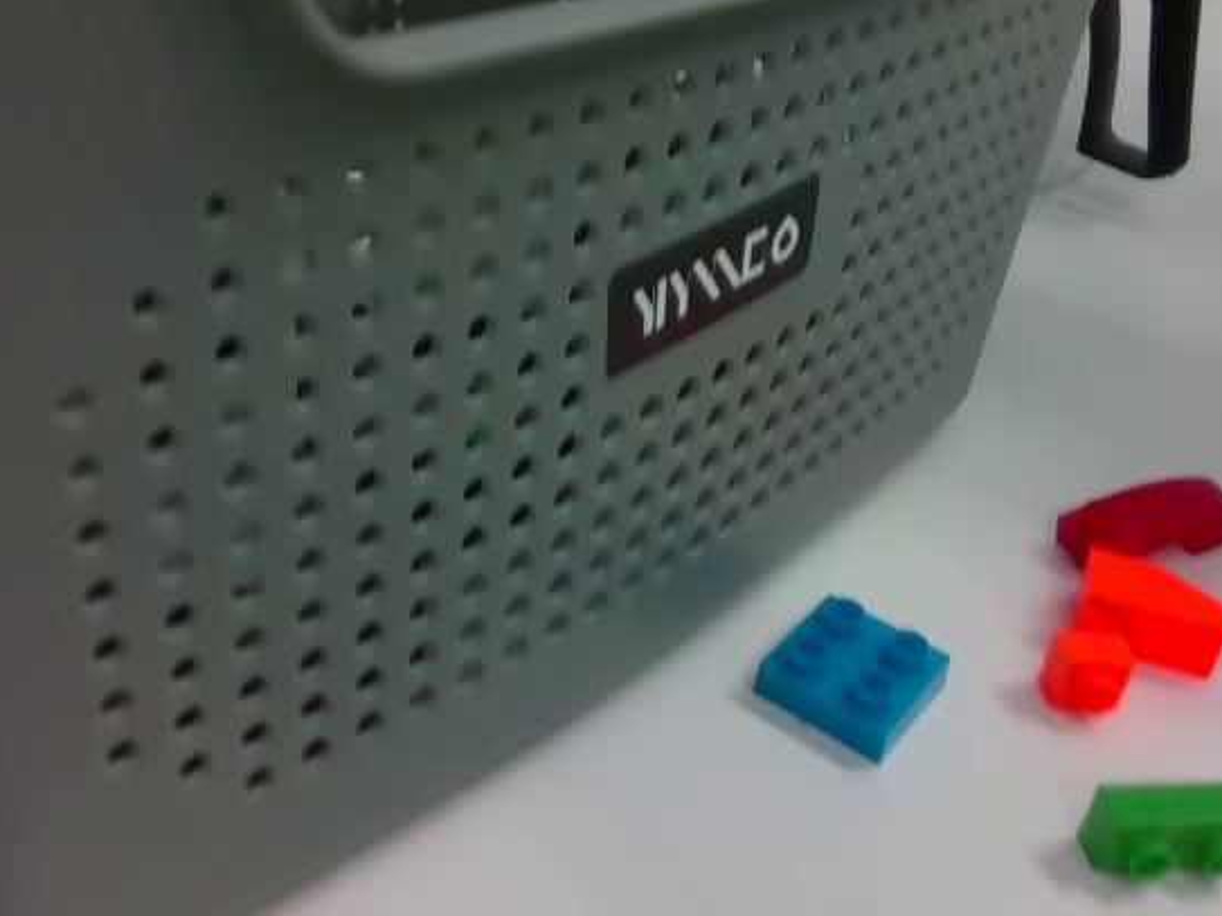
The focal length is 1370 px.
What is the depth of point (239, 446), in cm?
18.4
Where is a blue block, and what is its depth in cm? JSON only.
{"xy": [851, 676], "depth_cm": 29.8}
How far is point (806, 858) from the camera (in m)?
0.268
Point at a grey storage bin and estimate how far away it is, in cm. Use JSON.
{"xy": [358, 401], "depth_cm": 19.6}
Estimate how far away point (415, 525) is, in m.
0.217
